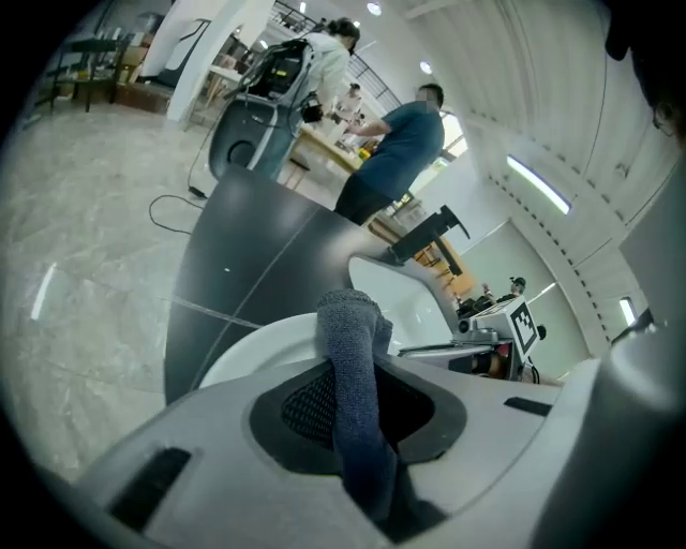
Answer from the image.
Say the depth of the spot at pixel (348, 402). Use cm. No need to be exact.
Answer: 8 cm from the camera.
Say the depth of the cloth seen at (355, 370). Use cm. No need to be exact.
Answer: 8 cm from the camera.
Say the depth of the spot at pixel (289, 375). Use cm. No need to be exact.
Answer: 8 cm from the camera.
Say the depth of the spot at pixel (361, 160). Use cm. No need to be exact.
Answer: 137 cm from the camera.
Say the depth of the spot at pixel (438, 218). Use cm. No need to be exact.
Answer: 34 cm from the camera.
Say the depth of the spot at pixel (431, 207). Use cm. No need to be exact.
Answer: 393 cm from the camera.
